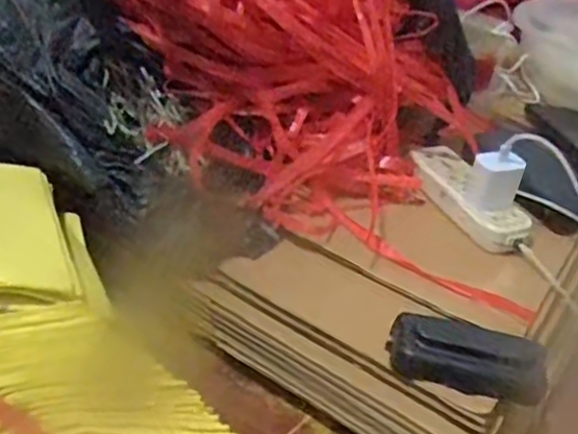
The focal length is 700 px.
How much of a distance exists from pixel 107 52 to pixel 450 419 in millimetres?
419

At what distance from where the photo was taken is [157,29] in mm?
621

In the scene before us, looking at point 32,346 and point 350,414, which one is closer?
point 32,346

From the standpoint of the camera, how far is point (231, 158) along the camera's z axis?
609 millimetres

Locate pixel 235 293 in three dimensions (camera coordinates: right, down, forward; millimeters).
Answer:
(-40, 59, 541)

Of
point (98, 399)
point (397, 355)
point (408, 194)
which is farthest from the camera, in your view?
point (408, 194)

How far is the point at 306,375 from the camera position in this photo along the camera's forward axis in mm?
509

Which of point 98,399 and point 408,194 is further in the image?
point 408,194

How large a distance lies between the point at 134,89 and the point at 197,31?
0.259ft

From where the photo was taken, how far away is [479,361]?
46.9cm

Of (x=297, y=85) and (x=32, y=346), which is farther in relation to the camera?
(x=297, y=85)

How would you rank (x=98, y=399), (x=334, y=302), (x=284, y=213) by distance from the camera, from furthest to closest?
(x=284, y=213)
(x=334, y=302)
(x=98, y=399)

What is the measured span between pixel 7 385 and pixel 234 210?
25.1 cm

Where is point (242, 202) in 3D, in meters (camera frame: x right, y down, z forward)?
(-0.039, -0.012, 0.593)

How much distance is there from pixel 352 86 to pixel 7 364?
374mm

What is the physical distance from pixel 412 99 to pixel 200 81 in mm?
193

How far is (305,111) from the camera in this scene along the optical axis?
0.634 meters

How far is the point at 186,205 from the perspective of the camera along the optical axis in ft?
1.885

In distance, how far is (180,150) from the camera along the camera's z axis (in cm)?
60.4

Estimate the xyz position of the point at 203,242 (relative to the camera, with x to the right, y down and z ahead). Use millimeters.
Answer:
(-67, 20, 557)

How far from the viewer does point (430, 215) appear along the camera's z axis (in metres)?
0.643

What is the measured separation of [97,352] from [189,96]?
11.94 inches

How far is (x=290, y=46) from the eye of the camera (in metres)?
0.606
